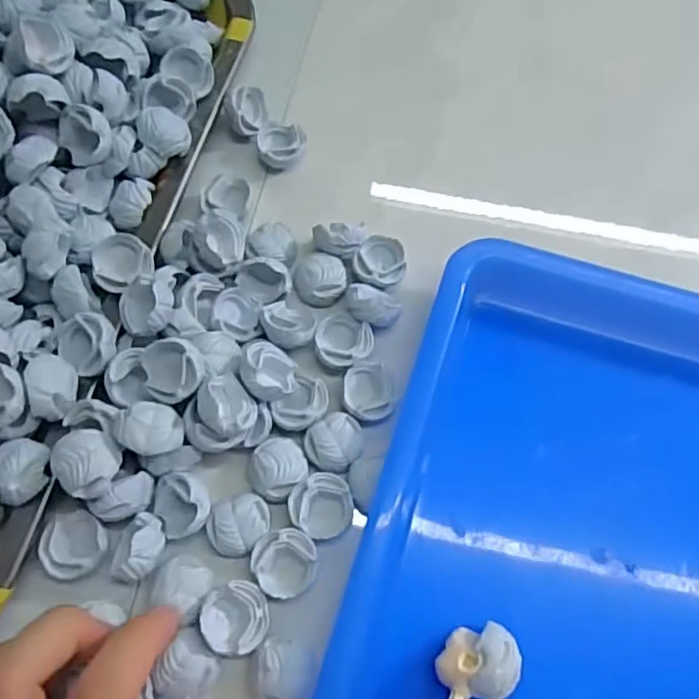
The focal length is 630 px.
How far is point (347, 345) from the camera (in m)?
0.264
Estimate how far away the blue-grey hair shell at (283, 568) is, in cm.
23.3
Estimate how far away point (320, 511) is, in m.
0.235
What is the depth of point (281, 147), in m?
0.305
